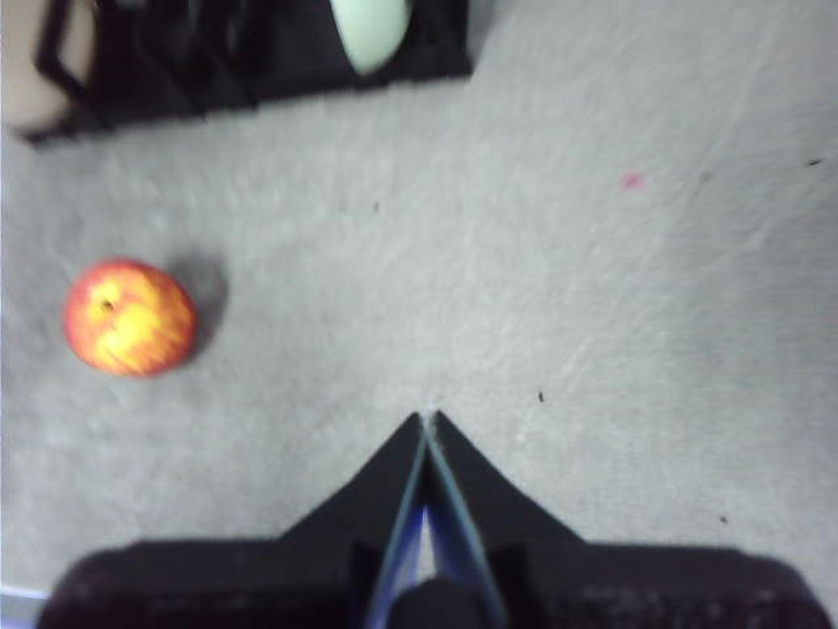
<question>To push the apple at (128, 319) off the farther of the photo's left and right edges, which side of it do I poke, left or right?</question>
<answer>left</answer>
<question>Suppose the right side of the image were blacked out. Would the part of the rack at (249, 59) be hidden?</question>
<answer>no</answer>
